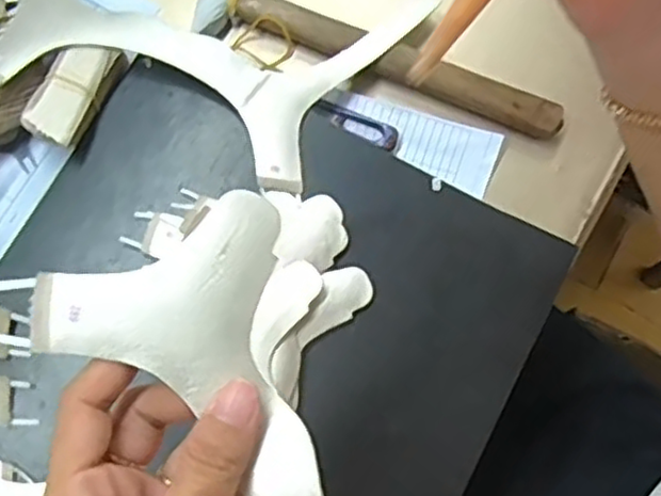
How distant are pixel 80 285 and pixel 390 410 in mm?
223

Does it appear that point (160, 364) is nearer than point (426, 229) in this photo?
Yes

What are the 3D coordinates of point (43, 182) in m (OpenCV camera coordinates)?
(-0.185, -0.042, 0.464)

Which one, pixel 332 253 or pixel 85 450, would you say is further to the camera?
pixel 332 253

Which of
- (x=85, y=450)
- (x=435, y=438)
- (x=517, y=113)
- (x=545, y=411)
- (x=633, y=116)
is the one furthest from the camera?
(x=545, y=411)

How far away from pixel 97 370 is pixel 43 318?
26mm

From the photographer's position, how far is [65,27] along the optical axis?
1.489ft

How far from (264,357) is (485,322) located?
0.447ft

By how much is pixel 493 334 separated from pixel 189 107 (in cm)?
23.7

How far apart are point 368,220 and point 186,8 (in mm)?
206

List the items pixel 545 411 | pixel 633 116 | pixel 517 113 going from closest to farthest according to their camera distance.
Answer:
pixel 633 116 < pixel 517 113 < pixel 545 411

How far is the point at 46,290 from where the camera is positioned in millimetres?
247

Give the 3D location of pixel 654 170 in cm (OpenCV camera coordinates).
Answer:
(12.9, -3.1, 29.3)

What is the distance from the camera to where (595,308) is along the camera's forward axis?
2.536 feet

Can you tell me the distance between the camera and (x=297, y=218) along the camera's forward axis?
17.27 inches

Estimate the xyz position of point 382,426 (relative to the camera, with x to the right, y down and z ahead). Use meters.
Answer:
(0.030, 0.102, 0.414)

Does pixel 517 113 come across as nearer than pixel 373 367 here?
No

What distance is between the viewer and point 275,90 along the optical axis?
0.459m

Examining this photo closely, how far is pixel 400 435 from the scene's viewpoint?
0.414m

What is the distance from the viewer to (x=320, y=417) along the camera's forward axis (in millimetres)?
409

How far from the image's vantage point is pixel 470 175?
1.565 feet

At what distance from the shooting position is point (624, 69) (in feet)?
0.858

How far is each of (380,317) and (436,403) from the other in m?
0.060
